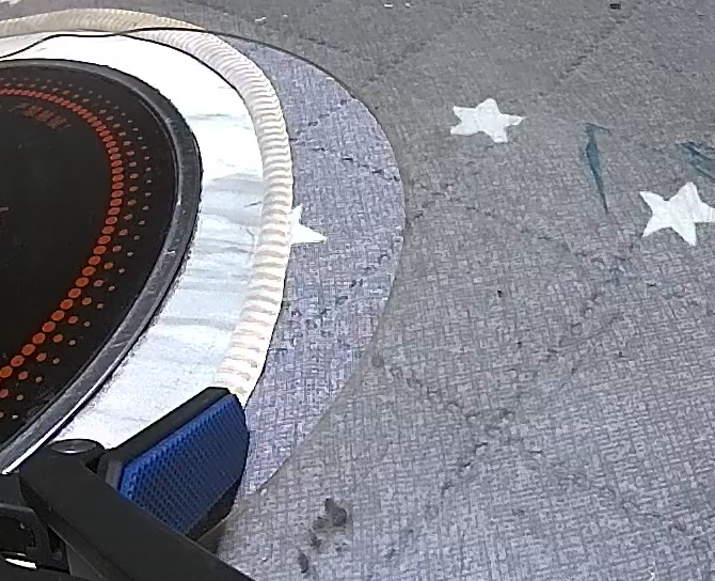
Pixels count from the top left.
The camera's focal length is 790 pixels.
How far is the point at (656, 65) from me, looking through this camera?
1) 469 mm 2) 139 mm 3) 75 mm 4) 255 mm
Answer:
4
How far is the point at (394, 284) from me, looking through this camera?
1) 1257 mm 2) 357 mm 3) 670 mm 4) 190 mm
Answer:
4
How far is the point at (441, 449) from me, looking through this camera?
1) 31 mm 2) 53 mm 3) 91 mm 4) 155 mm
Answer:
4
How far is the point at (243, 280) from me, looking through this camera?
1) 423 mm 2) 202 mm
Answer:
2
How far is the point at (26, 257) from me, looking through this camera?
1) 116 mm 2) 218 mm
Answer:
2
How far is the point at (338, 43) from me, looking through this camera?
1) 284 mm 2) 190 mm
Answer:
1
